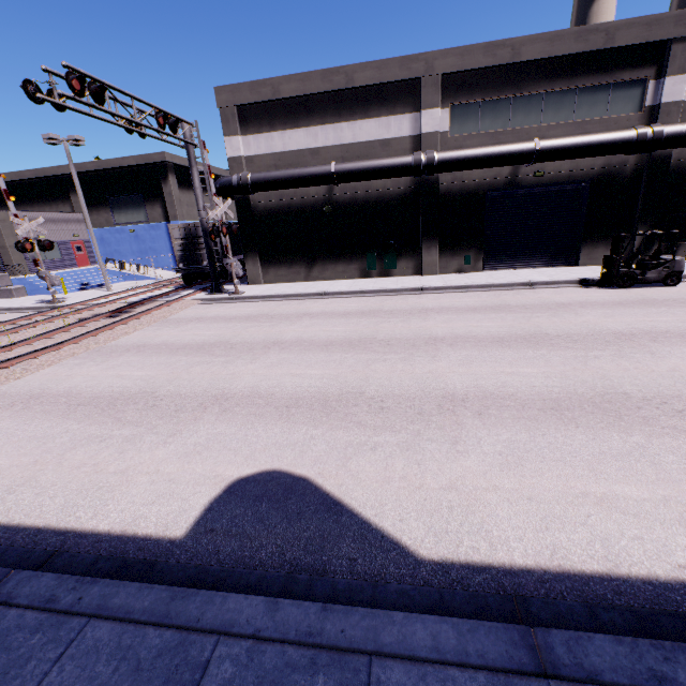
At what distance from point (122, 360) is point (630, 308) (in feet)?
55.2

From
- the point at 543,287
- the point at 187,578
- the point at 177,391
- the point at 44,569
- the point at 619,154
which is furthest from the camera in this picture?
the point at 619,154

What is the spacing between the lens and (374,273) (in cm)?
2106

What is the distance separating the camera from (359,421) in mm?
6285

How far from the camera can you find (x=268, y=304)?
17172 mm

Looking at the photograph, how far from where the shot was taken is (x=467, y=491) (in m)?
4.48

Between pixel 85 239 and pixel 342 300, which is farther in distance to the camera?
pixel 85 239

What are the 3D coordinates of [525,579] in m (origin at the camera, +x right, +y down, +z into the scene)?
(1.79, 2.31, 3.35)

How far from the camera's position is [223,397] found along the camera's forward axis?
7691 mm

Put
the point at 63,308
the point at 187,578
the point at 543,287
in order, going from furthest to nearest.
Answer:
the point at 63,308, the point at 543,287, the point at 187,578

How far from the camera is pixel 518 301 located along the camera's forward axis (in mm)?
13820

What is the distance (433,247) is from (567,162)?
7.68 meters

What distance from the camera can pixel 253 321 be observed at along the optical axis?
14.2 meters

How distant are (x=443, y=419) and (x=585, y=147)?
1748 centimetres

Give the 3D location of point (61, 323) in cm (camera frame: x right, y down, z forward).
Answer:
(-1323, -93, 1612)

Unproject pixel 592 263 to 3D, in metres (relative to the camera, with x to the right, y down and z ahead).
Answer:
(13.82, -4.43, 19.02)

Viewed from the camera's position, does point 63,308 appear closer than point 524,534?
No

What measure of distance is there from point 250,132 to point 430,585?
22.5m

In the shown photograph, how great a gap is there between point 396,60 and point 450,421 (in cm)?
1910

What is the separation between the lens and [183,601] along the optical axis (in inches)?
123

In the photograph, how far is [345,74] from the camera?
58.0ft

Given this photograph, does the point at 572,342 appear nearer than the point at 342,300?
Yes

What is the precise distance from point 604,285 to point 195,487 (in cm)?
1790
